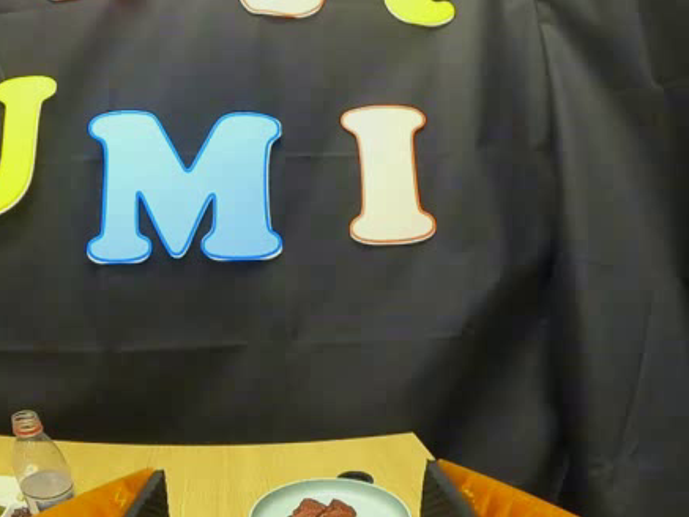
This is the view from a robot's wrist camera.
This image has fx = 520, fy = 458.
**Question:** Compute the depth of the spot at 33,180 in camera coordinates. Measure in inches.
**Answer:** The spot at 33,180 sits about 32.3 in away.

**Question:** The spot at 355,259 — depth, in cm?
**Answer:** I'd say 93.3 cm.

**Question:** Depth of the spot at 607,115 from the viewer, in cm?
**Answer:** 83.6 cm, roughly.

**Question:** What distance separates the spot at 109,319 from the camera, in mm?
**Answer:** It's roughly 856 mm from the lens.

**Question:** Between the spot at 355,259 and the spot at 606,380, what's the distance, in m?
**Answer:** Estimated: 0.519 m.

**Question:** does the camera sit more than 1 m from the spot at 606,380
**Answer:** Nope

